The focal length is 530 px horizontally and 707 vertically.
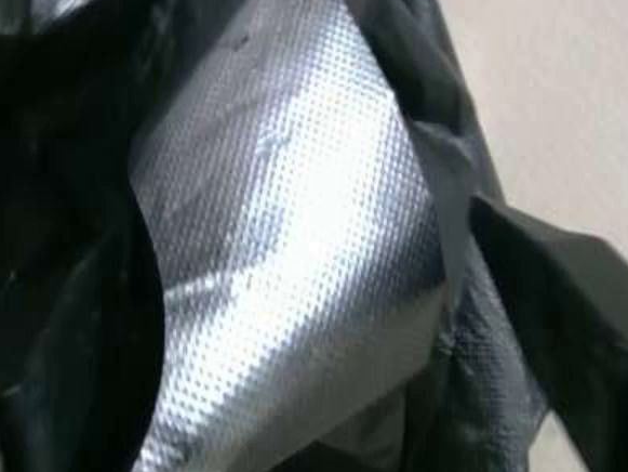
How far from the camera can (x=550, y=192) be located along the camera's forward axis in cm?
20.2

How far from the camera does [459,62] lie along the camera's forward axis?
213mm

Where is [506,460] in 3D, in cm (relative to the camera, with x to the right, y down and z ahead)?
(5.8, 5.1, 17.0)

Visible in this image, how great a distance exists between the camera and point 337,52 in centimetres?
12.3

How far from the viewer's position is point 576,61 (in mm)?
200

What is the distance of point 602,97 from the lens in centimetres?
19.7

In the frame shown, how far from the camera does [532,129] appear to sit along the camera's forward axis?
0.671 ft

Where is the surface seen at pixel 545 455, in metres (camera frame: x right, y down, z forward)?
(0.082, 0.058, 0.201)

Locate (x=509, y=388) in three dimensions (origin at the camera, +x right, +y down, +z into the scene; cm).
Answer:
(5.9, 3.5, 17.1)

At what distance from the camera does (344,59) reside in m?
0.123

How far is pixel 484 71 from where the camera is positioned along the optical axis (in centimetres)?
21.0

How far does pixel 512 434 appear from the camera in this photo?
0.560 ft
